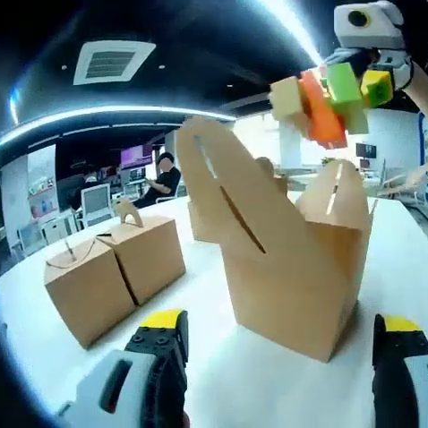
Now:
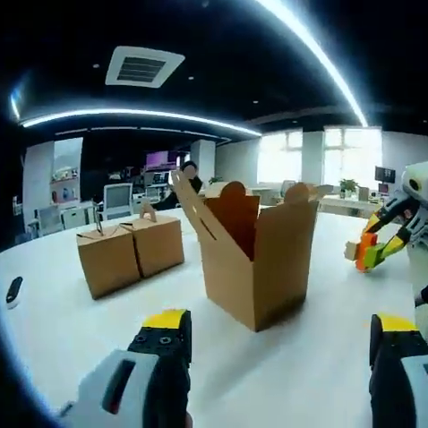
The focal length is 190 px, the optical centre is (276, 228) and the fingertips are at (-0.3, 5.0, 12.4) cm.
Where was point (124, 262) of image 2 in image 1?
[110, 291]
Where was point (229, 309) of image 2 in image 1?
[283, 339]
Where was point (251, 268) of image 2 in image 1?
[338, 289]
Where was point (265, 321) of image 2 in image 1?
[335, 348]
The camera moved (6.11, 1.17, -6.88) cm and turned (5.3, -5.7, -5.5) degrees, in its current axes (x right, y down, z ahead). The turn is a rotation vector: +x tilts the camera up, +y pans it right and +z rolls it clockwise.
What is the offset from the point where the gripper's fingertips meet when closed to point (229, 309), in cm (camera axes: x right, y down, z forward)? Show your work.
In image 1: (283, 339)
Lens distortion: large, but it mostly cancels out here
Without the rotation = (283, 339) rotated by (-5.3, 5.7, 5.5) degrees = (291, 366)
Disparity in x = 291 - 229 = 62 px
Pixels from centre = 291 - 276 = 15 px
Depth = (focal length × move right - pixels from centre × move ahead) / disparity = (190 × 6.11 - 15 × (-6.88)) / 62 = (1160.9 - (-103.2)) / 62 = 1264.1 / 62 = 20.4 cm
Right of the camera ≈ -5.5 cm
Down from the camera ≈ 9.5 cm
From the fingertips = (right, down, depth) - fingertips = (-5.5, 9.5, 20.4) - (-0.3, 5.0, 12.4) = (-5.2, 4.5, 8.0) cm
If I closed now, would that point be between the fingertips? no
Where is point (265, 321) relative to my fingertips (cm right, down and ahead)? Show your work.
In image 1: (335, 348)
Lens distortion: too large to triangulate
Depth by eye ≈ 18.3 cm
Right of the camera ≈ -1.2 cm
Down from the camera ≈ 9.9 cm
From the fingertips = (right, down, depth) - fingertips = (-1.2, 9.9, 18.3) - (-0.3, 5.0, 12.4) = (-0.9, 4.9, 5.9) cm
If I closed now, would that point be between the fingertips? no
